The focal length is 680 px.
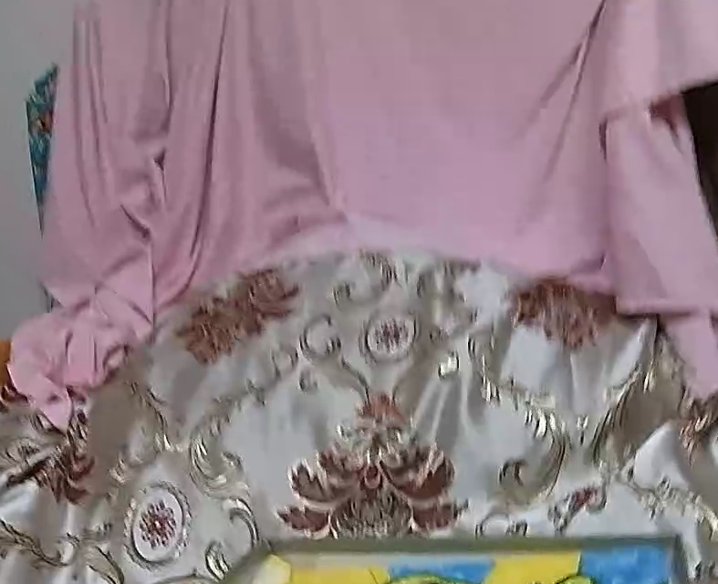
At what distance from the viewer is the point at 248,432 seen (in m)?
0.631

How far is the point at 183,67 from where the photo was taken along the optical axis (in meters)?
1.127

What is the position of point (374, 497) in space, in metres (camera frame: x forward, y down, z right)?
(0.585, 0.182, 0.012)

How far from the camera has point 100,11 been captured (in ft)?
3.794

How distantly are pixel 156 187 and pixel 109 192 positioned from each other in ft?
0.337

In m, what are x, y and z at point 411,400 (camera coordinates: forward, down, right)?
(0.619, 0.099, 0.048)

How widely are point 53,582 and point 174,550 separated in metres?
0.119

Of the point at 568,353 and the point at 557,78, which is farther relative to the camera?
the point at 557,78

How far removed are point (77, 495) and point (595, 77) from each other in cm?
88.0

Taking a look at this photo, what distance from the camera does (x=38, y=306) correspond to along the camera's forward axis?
4.319ft

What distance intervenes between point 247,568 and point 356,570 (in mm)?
93

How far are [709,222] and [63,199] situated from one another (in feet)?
3.494

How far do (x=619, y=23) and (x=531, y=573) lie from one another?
0.640 m

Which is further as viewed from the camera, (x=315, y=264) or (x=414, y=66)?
(x=414, y=66)

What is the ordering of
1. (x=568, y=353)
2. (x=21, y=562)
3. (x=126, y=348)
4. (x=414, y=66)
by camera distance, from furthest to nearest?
(x=414, y=66)
(x=126, y=348)
(x=568, y=353)
(x=21, y=562)

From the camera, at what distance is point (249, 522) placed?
22.66 inches

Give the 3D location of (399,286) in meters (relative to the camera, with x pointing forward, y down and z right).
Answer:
(0.747, -0.007, 0.044)

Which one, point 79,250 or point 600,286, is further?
point 79,250

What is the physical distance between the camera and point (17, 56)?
1.257m

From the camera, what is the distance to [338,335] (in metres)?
0.703

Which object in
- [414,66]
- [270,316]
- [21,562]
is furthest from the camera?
[414,66]

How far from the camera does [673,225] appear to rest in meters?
0.670

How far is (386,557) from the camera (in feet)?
1.715
